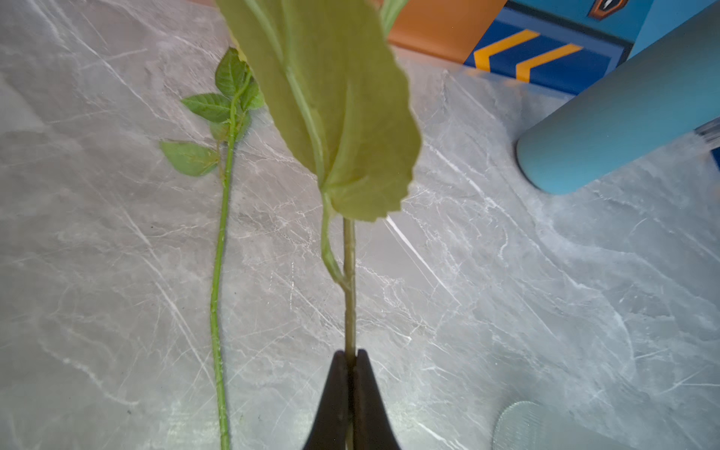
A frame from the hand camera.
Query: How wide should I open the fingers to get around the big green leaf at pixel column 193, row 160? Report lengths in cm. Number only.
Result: 3.1
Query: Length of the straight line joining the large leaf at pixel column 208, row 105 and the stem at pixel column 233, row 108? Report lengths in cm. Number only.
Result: 2.7
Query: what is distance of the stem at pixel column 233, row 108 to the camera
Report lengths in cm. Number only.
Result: 27.4
